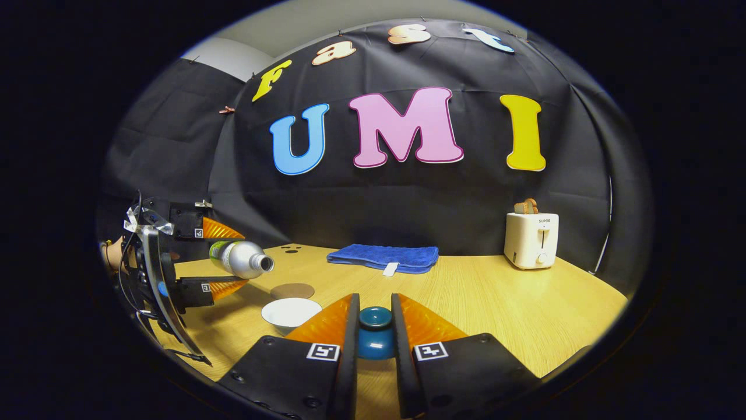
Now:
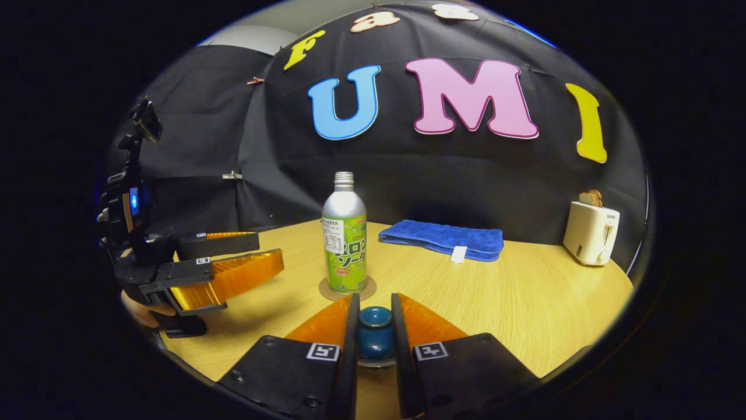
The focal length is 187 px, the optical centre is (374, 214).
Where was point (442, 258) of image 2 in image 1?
[376, 273]
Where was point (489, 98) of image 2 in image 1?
[418, 128]
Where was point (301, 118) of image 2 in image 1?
[263, 152]
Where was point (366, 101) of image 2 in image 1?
[316, 139]
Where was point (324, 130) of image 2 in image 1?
[282, 166]
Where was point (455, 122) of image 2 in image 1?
[387, 155]
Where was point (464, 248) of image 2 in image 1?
[395, 264]
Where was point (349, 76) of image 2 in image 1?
[304, 114]
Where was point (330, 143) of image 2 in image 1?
[287, 178]
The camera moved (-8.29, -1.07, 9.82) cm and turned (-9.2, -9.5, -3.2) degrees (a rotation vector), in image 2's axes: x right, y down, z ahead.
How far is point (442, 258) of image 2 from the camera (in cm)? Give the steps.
In image 1: (376, 273)
Lens distortion: too large to triangulate
Depth by eye: about 41.5 cm
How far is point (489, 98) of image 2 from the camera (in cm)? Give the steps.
In image 1: (418, 128)
Lens distortion: too large to triangulate
Depth by eye: about 35.5 cm
